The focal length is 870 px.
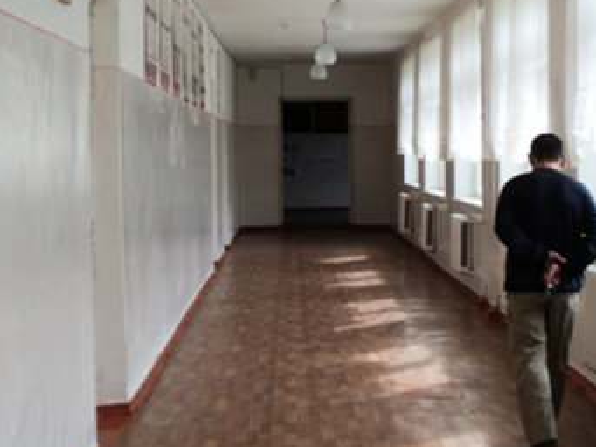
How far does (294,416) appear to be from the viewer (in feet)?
16.7

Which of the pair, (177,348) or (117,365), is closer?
(117,365)

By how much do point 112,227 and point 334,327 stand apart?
3.12 m

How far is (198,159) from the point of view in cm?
956

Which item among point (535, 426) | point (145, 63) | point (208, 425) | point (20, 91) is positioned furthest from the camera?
point (145, 63)

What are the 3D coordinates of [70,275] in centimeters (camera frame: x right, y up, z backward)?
(-98, -22, -382)

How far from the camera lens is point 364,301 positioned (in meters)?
9.15

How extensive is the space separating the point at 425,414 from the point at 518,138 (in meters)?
2.67

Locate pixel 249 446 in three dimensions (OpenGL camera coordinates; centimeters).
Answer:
(-25, -117, -458)

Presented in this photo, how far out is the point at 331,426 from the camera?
4876 mm

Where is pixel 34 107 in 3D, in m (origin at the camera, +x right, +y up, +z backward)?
(-0.97, 0.43, -3.28)

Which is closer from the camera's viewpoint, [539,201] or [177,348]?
[539,201]

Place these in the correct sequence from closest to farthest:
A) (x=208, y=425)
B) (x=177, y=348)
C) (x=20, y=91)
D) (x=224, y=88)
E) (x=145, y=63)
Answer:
(x=20, y=91) → (x=208, y=425) → (x=145, y=63) → (x=177, y=348) → (x=224, y=88)

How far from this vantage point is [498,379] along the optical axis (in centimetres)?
583

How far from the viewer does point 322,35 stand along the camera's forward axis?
12.9 meters

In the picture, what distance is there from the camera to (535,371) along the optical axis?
424cm

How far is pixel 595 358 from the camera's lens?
4851 millimetres

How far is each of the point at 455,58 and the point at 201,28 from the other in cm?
302

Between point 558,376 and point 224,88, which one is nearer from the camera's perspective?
point 558,376

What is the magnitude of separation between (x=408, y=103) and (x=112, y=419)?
1044cm

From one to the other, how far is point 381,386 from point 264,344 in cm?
161

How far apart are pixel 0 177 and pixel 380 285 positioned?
7699mm

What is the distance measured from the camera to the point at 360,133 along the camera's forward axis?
17.6m
